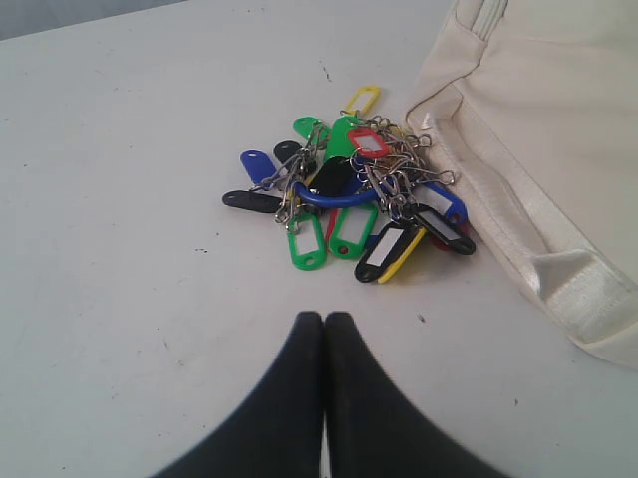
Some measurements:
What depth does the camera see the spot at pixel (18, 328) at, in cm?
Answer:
approx. 29.3 centimeters
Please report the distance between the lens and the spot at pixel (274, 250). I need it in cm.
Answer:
approx. 31.4 centimeters
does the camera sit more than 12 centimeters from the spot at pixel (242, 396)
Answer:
yes
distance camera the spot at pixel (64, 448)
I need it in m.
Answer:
approx. 0.238 meters
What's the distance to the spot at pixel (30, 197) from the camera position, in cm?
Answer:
approx. 38.6 centimeters
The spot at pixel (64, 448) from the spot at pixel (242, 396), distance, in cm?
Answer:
approx. 8.7 centimeters
